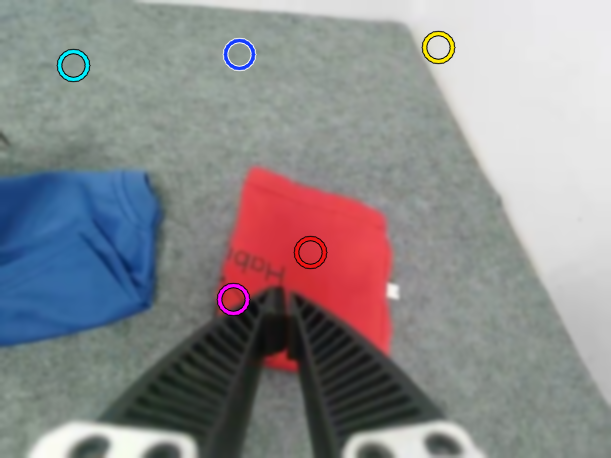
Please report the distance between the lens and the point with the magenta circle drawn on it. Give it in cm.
34.8 cm
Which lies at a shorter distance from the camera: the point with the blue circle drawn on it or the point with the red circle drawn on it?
the point with the red circle drawn on it
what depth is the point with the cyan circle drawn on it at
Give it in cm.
40.6 cm
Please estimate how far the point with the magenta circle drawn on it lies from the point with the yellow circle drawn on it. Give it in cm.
44.6 cm
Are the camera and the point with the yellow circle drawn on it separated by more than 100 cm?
nope
